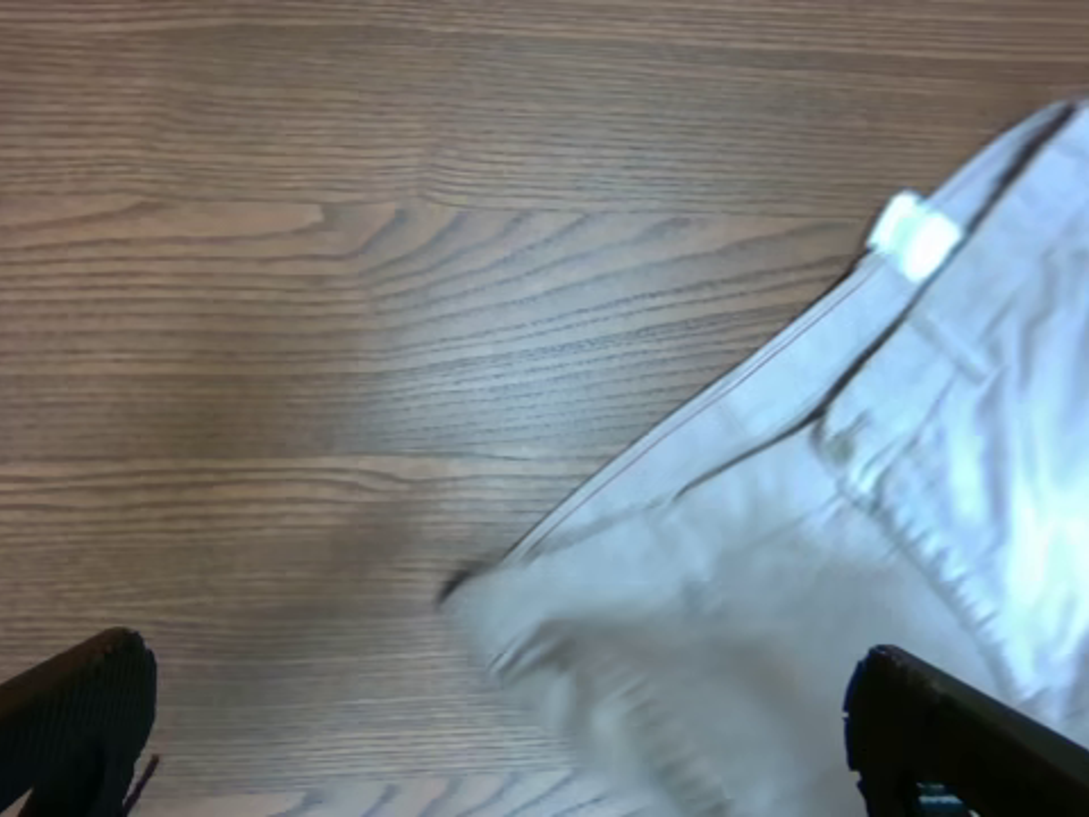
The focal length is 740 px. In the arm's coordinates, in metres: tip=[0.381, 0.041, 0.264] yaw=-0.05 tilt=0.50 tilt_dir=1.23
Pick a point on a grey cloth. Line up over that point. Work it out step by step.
Grey cloth: at (935, 486)
Spot straight below the gripper: (419, 491)
Error right in the image ≈ 0.284 m
Error up in the image ≈ 0.001 m
Image right, in the arm's axes = (cos(yaw), sin(yaw)) = (cos(-0.05), sin(-0.05)) = (0.999, -0.050)
Image up, in the arm's axes = (-sin(yaw), cos(yaw)) = (0.050, 0.999)
Move = error right × image right + error up × image up = 0.284 × (0.999, -0.050) + 0.001 × (0.050, 0.999) = (0.284, -0.013) m
New position = tip + move = (0.381, 0.041) + (0.284, -0.013) = (0.665, 0.028) m
Distance to move = √(0.284² + (-0.013)²) = 0.284 m
Lined up already (within 0.02 m)? 0.284 ≥ 0.02, so no
